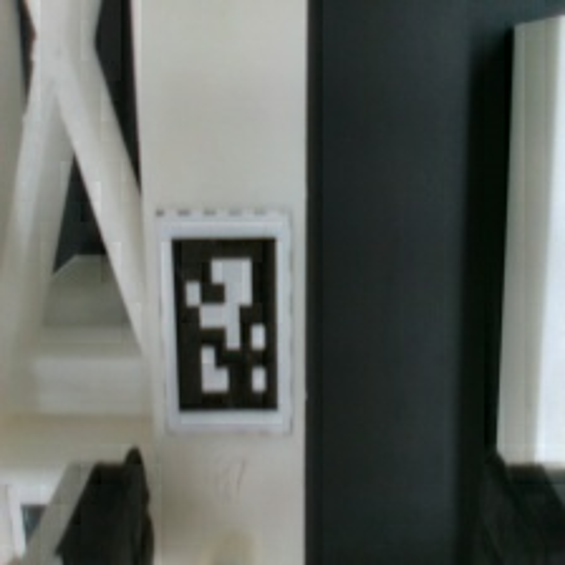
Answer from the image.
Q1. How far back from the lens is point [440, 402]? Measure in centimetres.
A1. roughly 18.6 centimetres

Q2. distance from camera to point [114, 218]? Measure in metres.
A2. roughly 0.087 metres

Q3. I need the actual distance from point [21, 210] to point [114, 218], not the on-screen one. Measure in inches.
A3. roughly 0.8 inches

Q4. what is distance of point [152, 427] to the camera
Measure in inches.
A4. roughly 3.6 inches

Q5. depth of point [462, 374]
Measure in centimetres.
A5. roughly 18.4 centimetres

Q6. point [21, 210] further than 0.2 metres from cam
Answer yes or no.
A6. no

